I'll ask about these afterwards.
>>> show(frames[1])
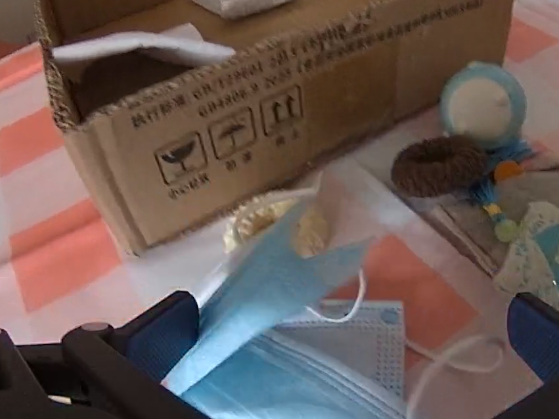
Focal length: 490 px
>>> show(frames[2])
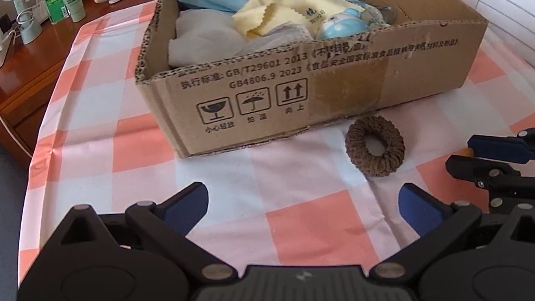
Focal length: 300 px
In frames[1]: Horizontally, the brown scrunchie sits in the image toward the right.
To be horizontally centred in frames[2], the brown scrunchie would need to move left.
